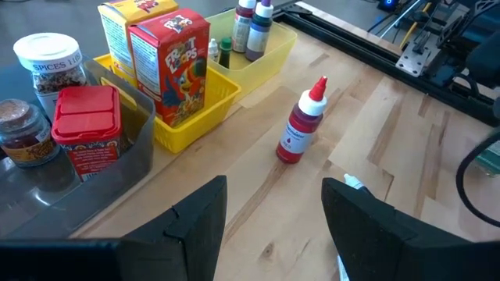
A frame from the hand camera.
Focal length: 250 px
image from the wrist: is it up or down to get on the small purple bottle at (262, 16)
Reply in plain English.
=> Up, in the image.
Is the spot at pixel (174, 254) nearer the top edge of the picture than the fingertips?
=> No.
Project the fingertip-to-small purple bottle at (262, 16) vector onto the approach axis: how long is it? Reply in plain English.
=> 0.351 meters.
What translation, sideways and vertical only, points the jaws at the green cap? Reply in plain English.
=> Shift it 0.048 meters to the left and 0.066 meters up.
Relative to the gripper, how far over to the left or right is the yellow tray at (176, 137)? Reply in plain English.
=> My estimate is 0.089 meters to the left.
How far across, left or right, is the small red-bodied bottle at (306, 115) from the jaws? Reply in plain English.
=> Around 0.046 meters to the right.
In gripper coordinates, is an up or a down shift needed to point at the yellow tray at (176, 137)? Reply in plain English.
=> In the gripper frame, the vertical direction toward the yellow tray at (176, 137) is down.
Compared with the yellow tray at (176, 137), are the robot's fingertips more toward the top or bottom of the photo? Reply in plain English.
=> The robot's fingertips are nearer the bottom of the photo than the yellow tray at (176, 137).
